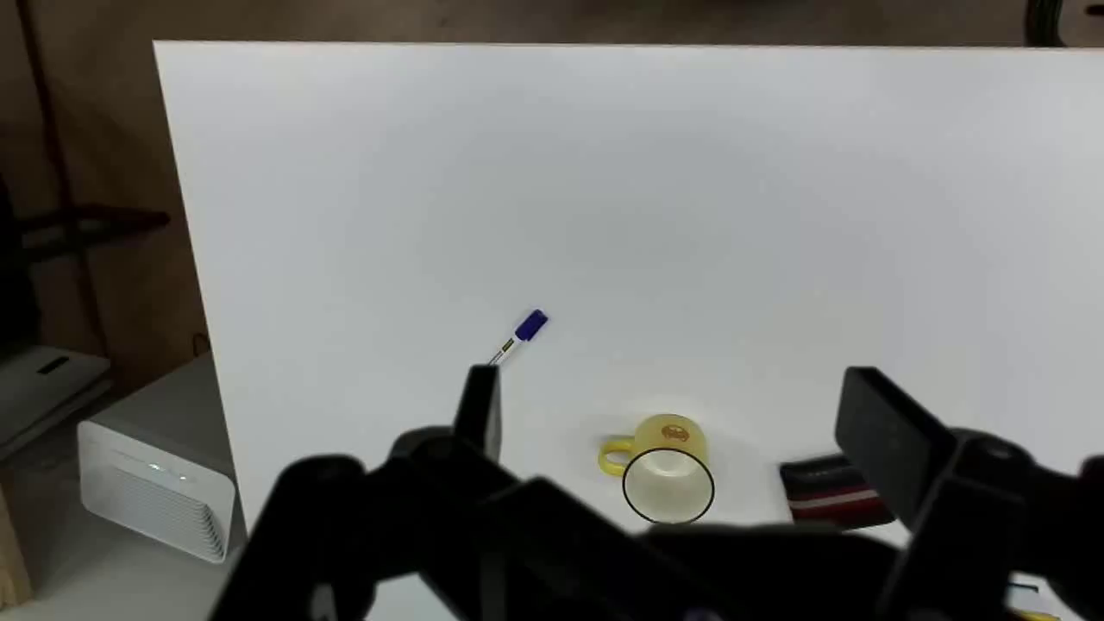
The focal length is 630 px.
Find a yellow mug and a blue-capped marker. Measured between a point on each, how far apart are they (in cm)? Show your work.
Yellow mug: pixel (668, 488), depth ≈ 70.8 cm
Blue-capped marker: pixel (535, 322), depth ≈ 71.9 cm
Difference in the image plane ≈ 23.9 cm
Depth difference = 71.9 − 70.8 = 1.1 cm
Straight-line distance = √(difference in the image plane² + depth difference²) = √(23.9² + 1.1²) = 23.9 cm
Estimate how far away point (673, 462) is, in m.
0.718
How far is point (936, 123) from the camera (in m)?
0.579
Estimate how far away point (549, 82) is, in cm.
63.1
